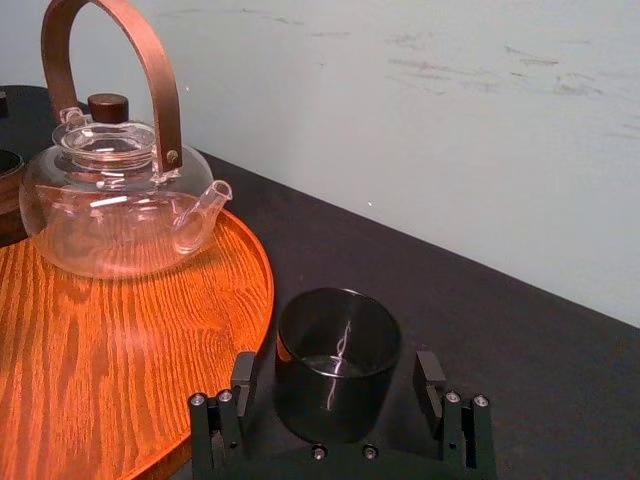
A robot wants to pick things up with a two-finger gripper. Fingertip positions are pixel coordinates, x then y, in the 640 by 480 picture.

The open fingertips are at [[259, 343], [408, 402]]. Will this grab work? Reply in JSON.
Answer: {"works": true}

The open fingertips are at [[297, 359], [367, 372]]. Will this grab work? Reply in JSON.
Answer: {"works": false, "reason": "too_narrow"}

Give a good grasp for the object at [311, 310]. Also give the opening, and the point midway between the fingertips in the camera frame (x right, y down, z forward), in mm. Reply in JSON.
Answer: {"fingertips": [[257, 349], [409, 383]], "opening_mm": 87, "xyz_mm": [6, 67, 220]}

